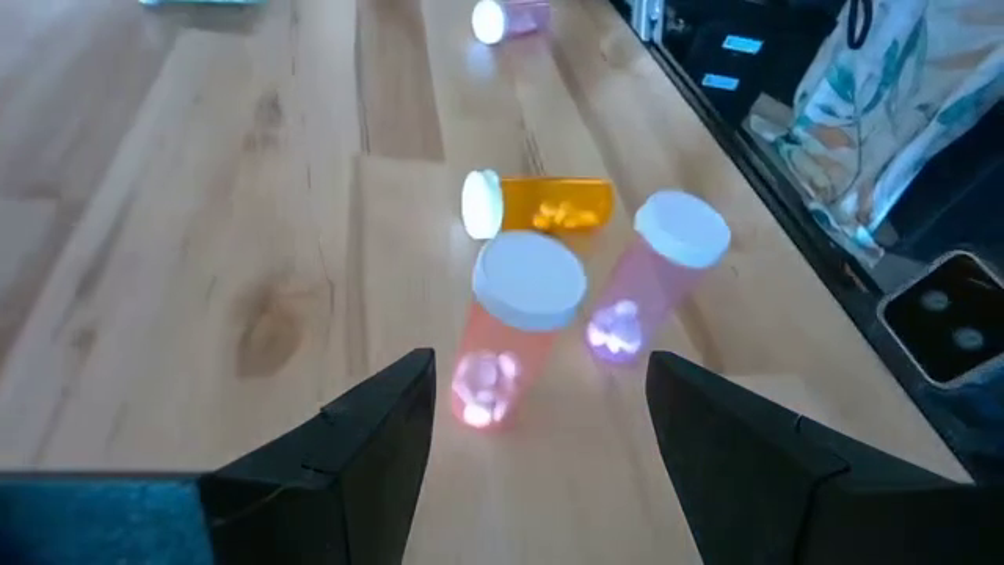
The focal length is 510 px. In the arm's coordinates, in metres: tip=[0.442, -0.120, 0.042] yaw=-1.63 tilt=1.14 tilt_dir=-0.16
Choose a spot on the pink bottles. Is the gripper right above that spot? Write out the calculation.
Pink bottles: pixel (526, 314)
Spot straight below the gripper: (496, 486)
Error right in the image ≈ -0.008 m, ignoring height (the point only appears right of the landing spot because of the viewpoint)
Error up in the image ≈ 0.011 m
Image right, in the arm's axes = (cos(yaw), sin(yaw)) = (cos(-1.63), sin(-1.63)) = (-0.059, -0.998)
Image up, in the arm's axes = (-sin(yaw), cos(yaw)) = (0.998, -0.059)
Move = error right × image right + error up × image up = -0.008 × (-0.059, -0.998) + 0.011 × (0.998, -0.059) = (0.011, 0.007) m
Goal = tip + move = (0.442, -0.120) + (0.011, 0.007) = (0.453, -0.113) m
Length of the move = √(0.011² + 0.007²) = 0.013 m
Lined up (within 0.02 m)? 0.013 < 0.02, so yes
